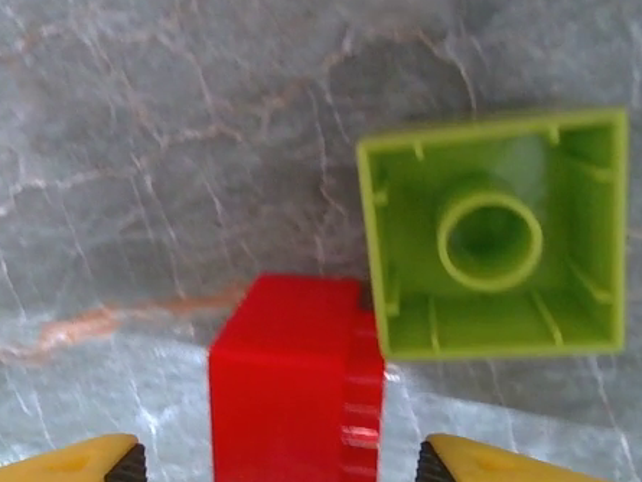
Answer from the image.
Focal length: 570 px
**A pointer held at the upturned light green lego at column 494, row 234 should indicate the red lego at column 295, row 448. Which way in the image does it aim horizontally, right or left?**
left

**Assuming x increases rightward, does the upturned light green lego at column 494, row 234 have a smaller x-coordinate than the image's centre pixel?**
no

